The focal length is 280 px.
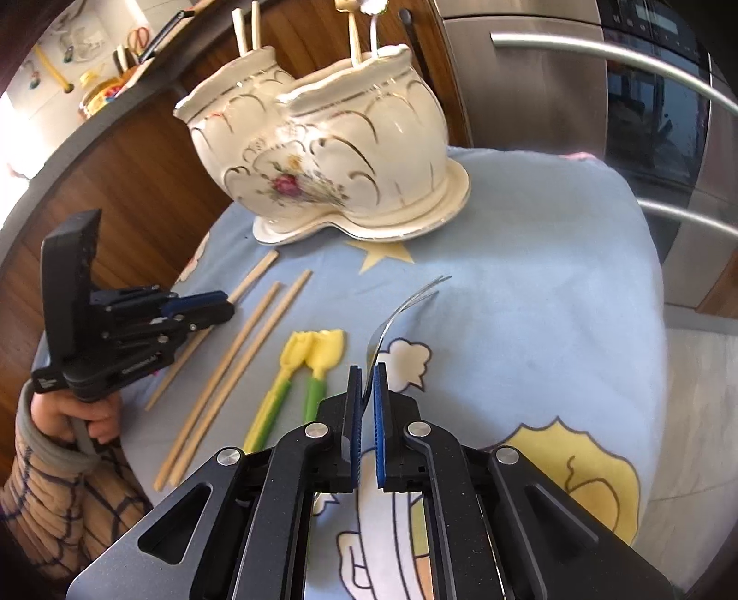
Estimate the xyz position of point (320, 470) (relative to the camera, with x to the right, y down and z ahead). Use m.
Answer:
(-0.014, 0.046, 0.068)

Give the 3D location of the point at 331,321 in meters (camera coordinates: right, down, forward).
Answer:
(-0.023, 0.010, 0.173)

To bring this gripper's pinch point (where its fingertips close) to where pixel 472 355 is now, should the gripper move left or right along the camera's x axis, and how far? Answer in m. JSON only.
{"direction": "right", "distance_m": 0.049}

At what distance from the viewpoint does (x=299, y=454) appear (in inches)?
2.66

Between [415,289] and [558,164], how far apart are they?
16.6cm

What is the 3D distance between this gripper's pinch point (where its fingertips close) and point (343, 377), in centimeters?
2.5

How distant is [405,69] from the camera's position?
0.103m

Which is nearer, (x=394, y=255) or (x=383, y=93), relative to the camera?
(x=383, y=93)

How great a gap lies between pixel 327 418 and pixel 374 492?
0.179ft

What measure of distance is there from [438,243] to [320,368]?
0.346 feet

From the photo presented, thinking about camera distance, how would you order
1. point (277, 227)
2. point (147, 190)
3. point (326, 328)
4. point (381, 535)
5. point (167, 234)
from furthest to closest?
point (167, 234)
point (147, 190)
point (277, 227)
point (326, 328)
point (381, 535)

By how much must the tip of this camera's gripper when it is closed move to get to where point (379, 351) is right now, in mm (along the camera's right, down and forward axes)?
(4, -12, 21)

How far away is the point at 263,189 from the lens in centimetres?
16.7

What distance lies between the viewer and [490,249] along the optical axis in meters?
0.159

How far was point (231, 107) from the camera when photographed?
124 millimetres

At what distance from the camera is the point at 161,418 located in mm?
178

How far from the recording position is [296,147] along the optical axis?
0.443ft

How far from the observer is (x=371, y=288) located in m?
0.176

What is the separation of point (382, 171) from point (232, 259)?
18.5cm

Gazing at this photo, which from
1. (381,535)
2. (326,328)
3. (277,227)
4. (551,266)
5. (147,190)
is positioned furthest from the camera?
(147,190)

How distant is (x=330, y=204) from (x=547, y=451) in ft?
0.606

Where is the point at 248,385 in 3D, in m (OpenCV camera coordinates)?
(-0.078, 0.052, 0.166)

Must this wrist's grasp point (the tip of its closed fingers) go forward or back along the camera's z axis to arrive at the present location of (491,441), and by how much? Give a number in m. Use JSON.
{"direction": "back", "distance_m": 0.025}

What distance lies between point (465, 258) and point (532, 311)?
0.053 meters

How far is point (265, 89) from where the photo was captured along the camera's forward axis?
127 mm

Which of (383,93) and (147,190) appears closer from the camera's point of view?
(383,93)

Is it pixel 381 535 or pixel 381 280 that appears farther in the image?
pixel 381 280
